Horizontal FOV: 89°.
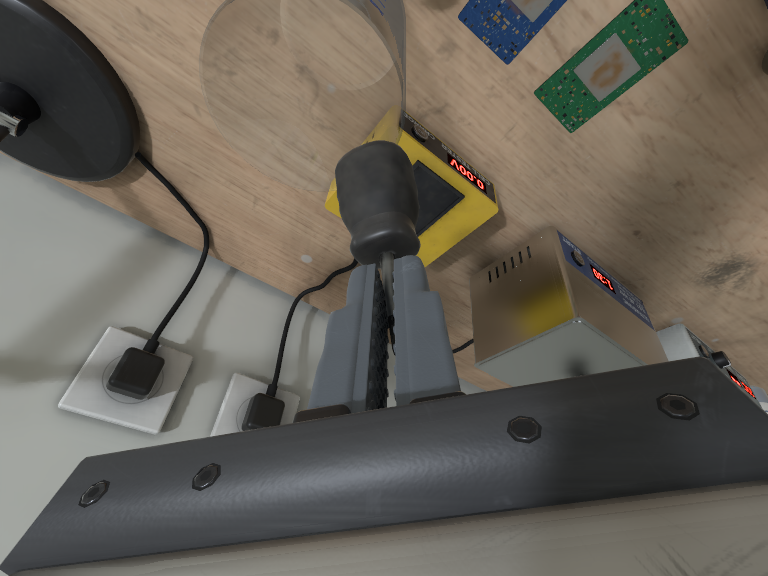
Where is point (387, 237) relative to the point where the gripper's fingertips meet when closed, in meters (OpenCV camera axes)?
(-0.001, -0.017, -0.005)

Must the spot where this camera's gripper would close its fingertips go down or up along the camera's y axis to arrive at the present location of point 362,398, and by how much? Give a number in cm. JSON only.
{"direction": "down", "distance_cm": 2.7}

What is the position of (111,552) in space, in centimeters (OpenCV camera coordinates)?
(-3.9, 3.8, 5.5)

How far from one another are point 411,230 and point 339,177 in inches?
1.64

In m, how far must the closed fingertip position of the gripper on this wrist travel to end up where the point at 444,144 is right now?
0.228

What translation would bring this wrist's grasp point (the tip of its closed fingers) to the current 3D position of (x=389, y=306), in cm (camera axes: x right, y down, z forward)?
(-0.1, 0.9, -0.8)

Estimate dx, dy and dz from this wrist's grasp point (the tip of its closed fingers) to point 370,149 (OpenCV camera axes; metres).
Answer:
(-0.008, -0.055, 0.009)

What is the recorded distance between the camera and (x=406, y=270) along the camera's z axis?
0.135 meters

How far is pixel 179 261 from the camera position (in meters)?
0.473

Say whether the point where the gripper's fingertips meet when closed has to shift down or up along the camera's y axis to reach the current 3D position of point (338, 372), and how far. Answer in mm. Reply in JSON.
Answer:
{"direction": "down", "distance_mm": 23}

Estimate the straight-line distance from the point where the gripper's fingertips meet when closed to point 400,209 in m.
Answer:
0.029

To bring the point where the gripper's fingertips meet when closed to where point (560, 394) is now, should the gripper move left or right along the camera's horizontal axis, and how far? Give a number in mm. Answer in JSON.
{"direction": "right", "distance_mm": 25}

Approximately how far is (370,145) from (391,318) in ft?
0.243

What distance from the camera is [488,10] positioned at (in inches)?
10.55

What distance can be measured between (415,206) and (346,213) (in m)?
0.029

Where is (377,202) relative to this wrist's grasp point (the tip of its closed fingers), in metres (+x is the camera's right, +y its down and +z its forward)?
(-0.005, -0.031, 0.000)

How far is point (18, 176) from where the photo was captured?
40.8 cm

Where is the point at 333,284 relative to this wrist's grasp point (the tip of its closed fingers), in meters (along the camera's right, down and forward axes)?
(-0.069, -0.002, 0.355)

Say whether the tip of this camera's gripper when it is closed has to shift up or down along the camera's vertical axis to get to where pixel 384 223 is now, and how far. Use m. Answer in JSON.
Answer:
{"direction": "up", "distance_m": 0.023}

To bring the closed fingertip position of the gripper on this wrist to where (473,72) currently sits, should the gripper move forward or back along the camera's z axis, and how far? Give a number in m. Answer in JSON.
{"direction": "forward", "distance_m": 0.147}
